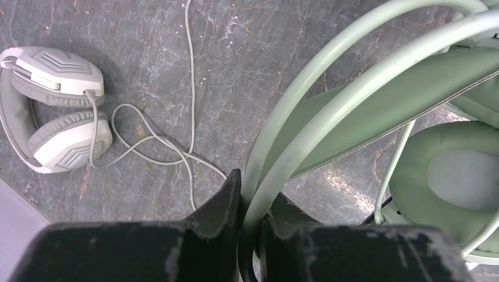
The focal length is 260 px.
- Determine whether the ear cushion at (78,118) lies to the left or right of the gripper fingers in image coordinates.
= left
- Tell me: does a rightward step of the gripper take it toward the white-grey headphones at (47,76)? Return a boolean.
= false
